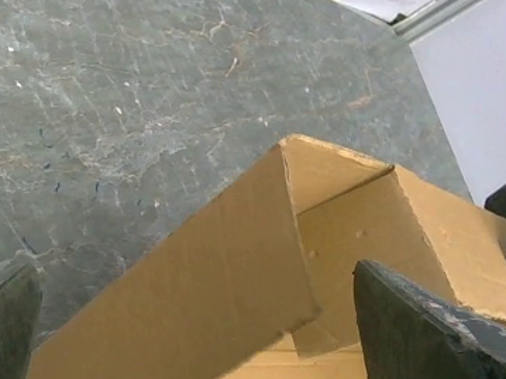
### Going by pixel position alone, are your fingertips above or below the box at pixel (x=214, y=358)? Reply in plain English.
In the image, the fingertips are above the box at pixel (x=214, y=358).

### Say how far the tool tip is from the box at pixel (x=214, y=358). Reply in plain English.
Straight-line range from the fingertips to the box at pixel (x=214, y=358): 1.2 in.

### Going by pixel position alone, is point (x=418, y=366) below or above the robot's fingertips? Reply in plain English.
Point (x=418, y=366) appears below the robot's fingertips in the photo.

